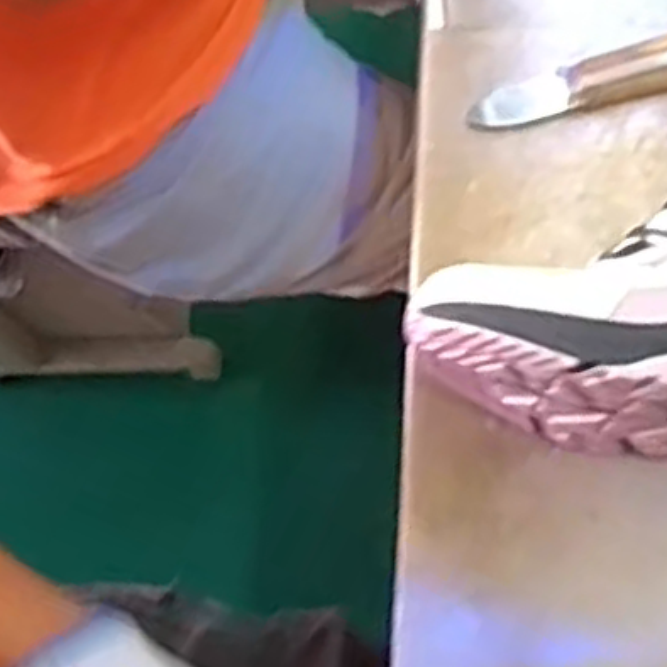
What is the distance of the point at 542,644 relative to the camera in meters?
0.50

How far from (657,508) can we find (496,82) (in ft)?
0.74

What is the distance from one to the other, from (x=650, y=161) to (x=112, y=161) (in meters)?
0.34

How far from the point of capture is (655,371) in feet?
1.36

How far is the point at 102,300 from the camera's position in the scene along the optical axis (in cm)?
117.1

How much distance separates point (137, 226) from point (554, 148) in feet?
1.06

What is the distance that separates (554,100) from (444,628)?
256 mm

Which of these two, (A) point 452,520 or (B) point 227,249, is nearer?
(A) point 452,520

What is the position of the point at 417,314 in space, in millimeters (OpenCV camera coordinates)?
(36, -9, 473)

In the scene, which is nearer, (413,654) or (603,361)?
(603,361)

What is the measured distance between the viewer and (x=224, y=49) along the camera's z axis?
28.59 inches

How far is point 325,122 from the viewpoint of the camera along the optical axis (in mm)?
778

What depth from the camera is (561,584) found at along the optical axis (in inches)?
19.89

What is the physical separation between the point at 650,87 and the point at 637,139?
0.03 metres

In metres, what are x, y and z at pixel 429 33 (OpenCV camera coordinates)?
(0.050, -0.159, 0.579)

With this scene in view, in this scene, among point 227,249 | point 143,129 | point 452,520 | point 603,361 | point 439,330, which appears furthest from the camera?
point 227,249

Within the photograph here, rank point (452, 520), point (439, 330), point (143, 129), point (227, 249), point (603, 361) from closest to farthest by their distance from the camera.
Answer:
point (603, 361) < point (439, 330) < point (452, 520) < point (143, 129) < point (227, 249)

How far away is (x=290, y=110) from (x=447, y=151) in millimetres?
231

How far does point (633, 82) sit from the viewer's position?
0.55m

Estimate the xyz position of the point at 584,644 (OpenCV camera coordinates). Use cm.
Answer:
(11.0, 13.4, 50.0)

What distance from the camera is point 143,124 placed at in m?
0.72

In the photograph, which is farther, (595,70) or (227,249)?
(227,249)

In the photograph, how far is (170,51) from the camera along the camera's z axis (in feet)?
2.32
